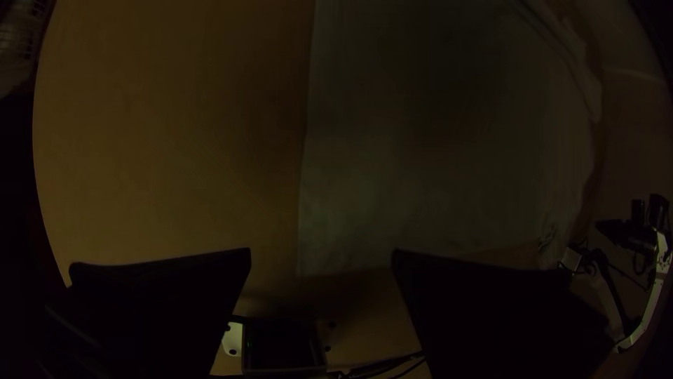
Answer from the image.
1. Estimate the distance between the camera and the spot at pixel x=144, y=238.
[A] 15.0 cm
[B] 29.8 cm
A
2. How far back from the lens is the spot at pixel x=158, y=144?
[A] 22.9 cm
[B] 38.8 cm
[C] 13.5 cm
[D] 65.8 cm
C
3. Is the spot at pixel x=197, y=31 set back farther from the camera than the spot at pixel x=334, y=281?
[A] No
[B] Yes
A
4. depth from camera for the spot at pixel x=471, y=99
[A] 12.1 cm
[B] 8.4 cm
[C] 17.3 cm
C
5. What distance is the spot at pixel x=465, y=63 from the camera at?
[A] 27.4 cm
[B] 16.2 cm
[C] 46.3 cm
B
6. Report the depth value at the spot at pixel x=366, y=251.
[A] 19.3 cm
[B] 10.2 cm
A
